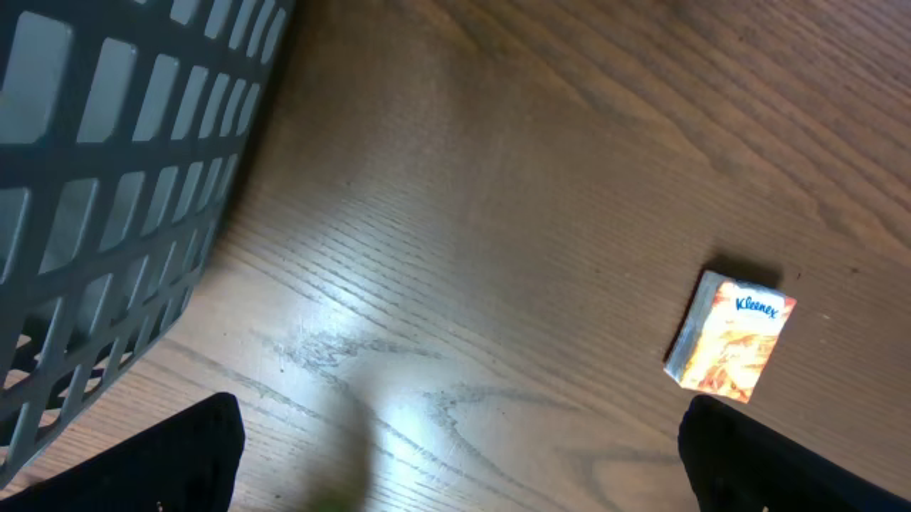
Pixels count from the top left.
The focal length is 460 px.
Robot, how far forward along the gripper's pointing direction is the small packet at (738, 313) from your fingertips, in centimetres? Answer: 16.7 centimetres
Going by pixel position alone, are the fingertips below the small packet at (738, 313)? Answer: yes
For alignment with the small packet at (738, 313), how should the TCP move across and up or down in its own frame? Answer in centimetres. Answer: 17.2 centimetres to the right and 8.3 centimetres down
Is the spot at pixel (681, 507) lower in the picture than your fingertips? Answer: yes
